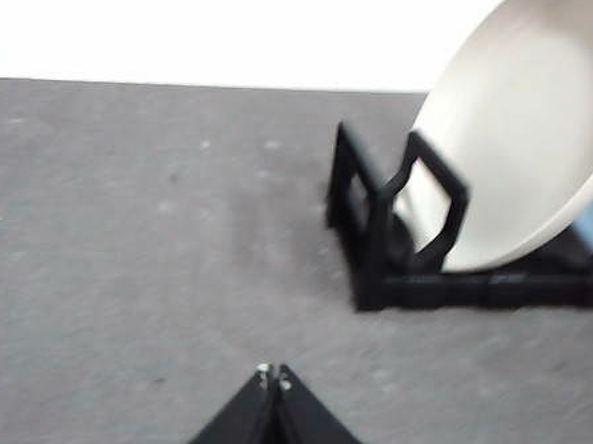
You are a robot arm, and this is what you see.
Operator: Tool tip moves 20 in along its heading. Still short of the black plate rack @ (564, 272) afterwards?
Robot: No.
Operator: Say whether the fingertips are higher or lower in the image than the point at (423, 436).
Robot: Higher.
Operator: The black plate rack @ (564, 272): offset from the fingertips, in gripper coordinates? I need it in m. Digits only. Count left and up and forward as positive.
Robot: [-0.187, -0.071, 0.250]
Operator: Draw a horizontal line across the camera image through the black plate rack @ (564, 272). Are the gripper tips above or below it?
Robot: Below.
